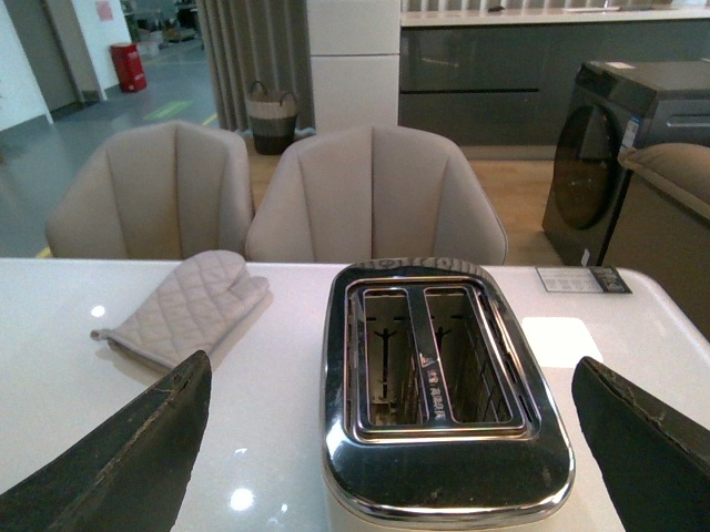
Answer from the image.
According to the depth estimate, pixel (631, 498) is 3 inches from the camera.
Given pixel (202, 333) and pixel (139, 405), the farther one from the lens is pixel (202, 333).
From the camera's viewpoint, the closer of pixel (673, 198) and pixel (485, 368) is pixel (485, 368).
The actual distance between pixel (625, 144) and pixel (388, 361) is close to 62 inches.
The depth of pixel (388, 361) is 17 inches.
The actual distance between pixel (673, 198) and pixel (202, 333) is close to 56 inches.
